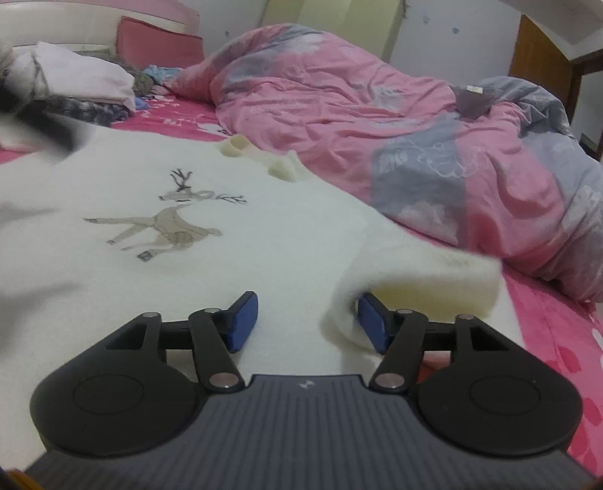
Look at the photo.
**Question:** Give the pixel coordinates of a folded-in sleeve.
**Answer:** column 415, row 283

